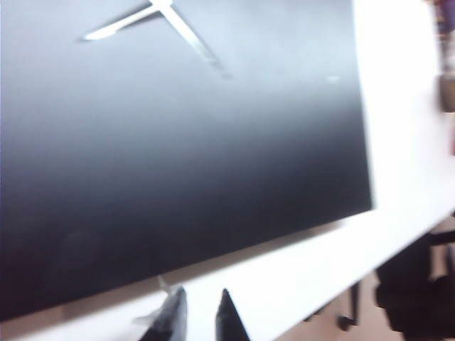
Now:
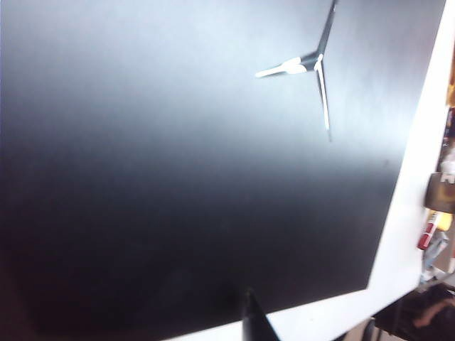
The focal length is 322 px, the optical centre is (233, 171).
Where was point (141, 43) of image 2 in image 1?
out of view
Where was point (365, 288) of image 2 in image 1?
[371, 208]
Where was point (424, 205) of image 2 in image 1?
[443, 110]
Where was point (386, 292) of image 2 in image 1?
[424, 209]
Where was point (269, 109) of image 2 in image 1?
[120, 70]
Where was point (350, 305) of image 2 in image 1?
[375, 232]
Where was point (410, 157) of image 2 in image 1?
[394, 67]
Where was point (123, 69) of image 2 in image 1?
out of view
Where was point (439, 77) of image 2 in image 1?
out of view
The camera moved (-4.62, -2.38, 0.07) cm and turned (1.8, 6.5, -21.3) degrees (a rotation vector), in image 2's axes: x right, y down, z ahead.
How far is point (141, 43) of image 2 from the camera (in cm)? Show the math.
Match in image 1: out of view, so can't triangulate
Estimated depth ≈ 6.6 cm
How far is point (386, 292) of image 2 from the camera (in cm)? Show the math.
Match in image 1: (424, 209)
Lens distortion: small
Corrected for the turn = (424, 209) rotated by (-1.8, -6.5, 21.3) degrees = (353, 274)
Shift in x = 353 - 386 = -33 px
Pixels from centre = 353 - 233 = 120 px
Depth = (focal length * move right - pixels from centre * move ahead) / shift = (322 * (-4.62) - 120 * 0.07) / (-33) = (-1487.64 - 8.4) / (-33) = -1496.04 / (-33) = 45.3 cm
